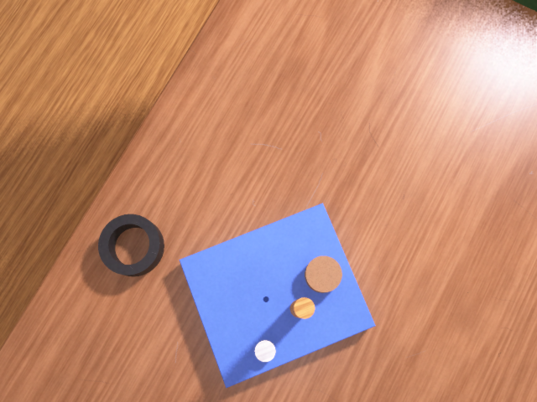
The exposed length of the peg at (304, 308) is 0.068 meters.
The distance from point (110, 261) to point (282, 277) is 0.134 meters.
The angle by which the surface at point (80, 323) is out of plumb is 90°.
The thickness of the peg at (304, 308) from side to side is 0.013 meters.
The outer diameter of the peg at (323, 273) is 0.027 meters.
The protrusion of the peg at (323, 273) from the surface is 0.013 meters.
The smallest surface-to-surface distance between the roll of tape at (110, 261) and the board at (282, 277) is 0.017 meters.
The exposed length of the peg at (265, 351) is 0.008 meters.
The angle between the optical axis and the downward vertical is 12°.
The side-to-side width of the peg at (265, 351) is 0.015 meters.
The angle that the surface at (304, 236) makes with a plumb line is 90°.
